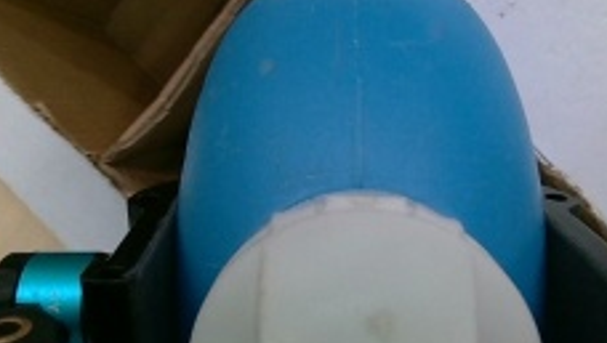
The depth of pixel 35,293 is 7.8 centimetres.
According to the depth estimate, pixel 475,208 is 7.9 centimetres from the camera.
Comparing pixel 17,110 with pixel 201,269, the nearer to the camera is pixel 201,269.
